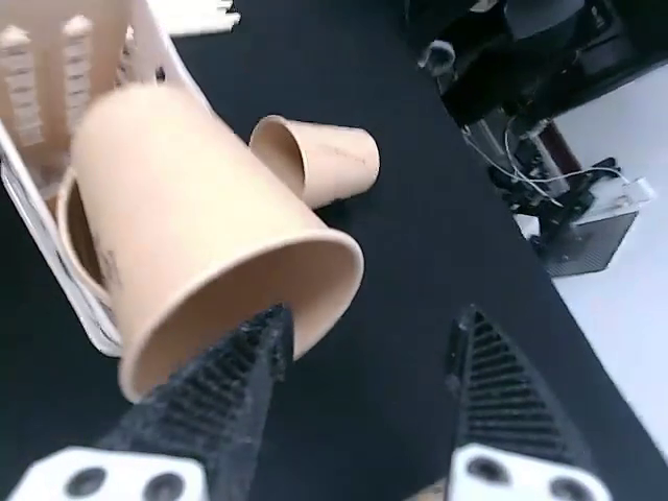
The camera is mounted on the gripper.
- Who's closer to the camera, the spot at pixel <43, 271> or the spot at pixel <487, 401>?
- The spot at pixel <487, 401> is the nearer one.
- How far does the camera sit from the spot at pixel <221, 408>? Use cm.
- Depth: 9.3 centimeters.
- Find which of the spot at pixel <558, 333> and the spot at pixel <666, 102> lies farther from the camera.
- The spot at pixel <666, 102> is more distant.
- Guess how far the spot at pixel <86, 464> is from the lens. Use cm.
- That's 7.4 centimeters.
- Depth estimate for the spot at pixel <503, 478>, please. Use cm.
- 7.5 centimeters.
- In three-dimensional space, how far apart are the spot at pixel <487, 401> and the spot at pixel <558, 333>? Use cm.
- Approximately 47.8 centimeters.
